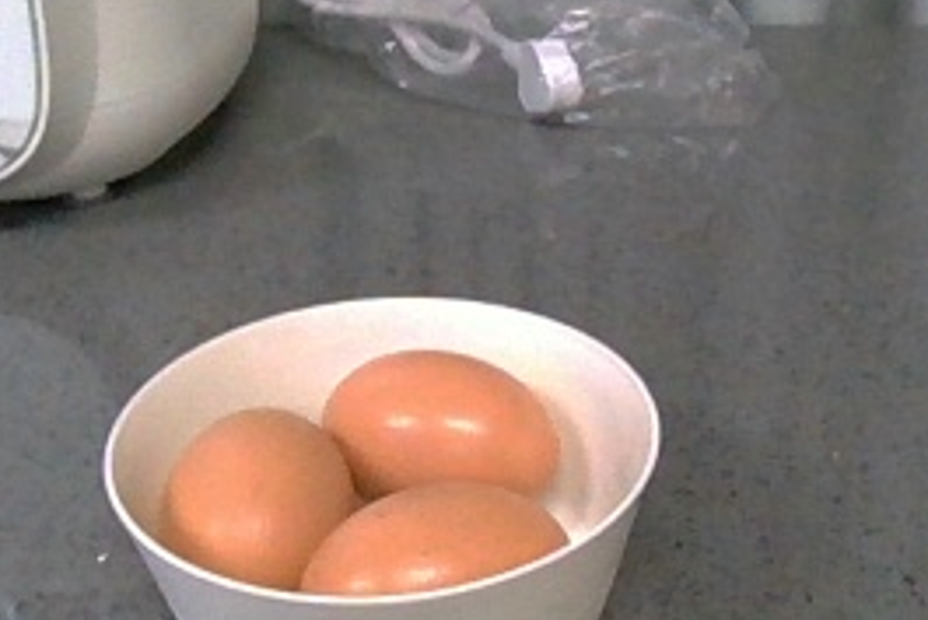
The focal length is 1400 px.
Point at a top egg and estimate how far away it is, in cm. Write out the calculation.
Pixel: (418, 418)
Opposite edges: (323, 423), (555, 423)
Apparent span = 555 − 323 = 232 px
Actual span ≈ 5.3 cm
Depth = focal length × actual span ÷ apparent span = 1400 × 5.3 ÷ 232 = 32.0 cm
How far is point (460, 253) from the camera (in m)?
0.481
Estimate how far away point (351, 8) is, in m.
0.664
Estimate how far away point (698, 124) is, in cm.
58.7
